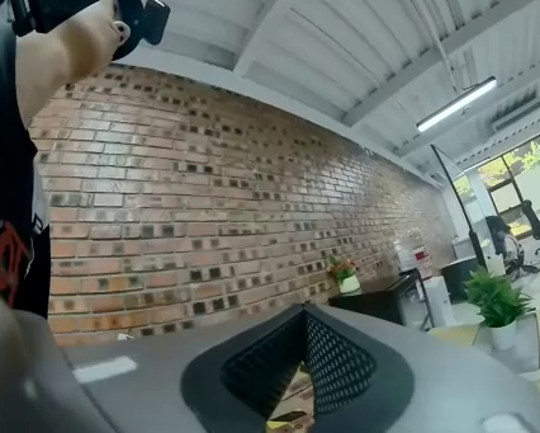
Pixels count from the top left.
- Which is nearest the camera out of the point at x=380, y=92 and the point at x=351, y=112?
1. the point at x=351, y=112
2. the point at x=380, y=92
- 2
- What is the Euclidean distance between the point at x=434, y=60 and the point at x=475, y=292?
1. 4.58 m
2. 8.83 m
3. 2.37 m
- 3
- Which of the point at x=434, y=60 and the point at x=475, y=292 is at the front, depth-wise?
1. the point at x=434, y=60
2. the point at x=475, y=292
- 2
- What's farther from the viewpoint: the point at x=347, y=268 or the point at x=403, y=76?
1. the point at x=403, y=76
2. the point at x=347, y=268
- 1
